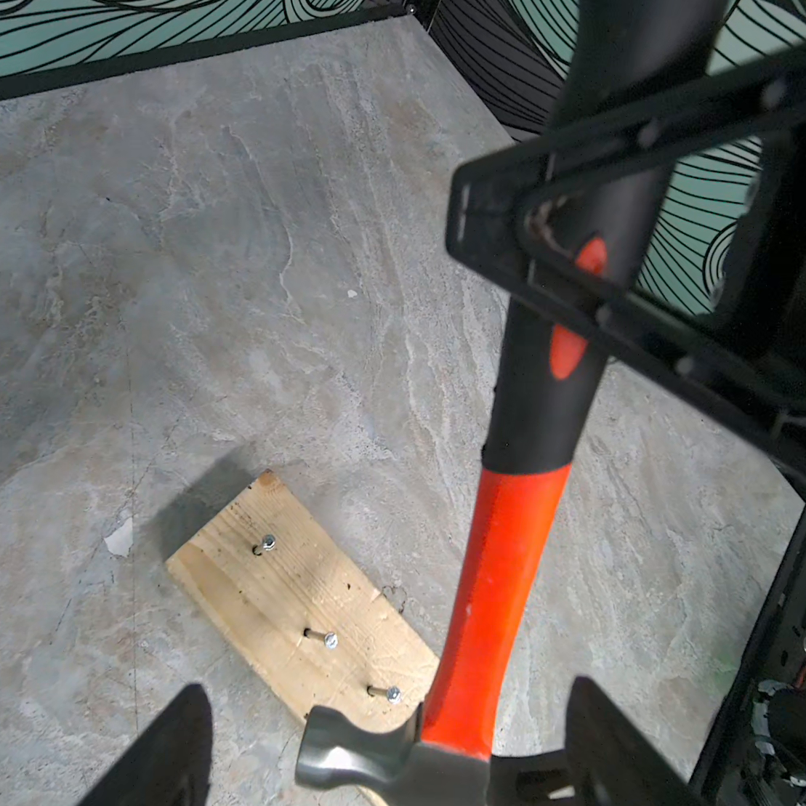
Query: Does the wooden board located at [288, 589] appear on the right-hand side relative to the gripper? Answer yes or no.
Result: No.
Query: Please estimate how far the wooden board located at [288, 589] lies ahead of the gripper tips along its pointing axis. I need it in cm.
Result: 14.9
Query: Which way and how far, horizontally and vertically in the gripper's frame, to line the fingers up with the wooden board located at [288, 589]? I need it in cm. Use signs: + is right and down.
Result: [-5.7, 12.2]
